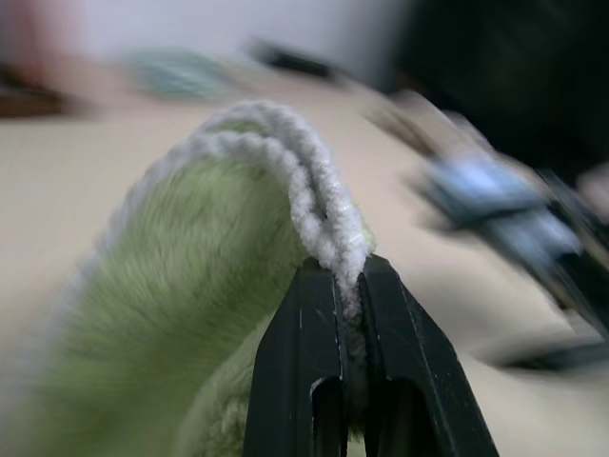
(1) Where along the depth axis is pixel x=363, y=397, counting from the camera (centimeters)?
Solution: 6.6
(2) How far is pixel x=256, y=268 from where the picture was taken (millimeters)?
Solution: 111
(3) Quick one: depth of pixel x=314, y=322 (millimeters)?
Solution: 66
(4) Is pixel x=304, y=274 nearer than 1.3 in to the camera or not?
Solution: no
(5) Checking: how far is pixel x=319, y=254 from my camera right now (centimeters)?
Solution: 8.1
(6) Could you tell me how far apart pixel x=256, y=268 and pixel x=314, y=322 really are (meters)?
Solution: 0.048
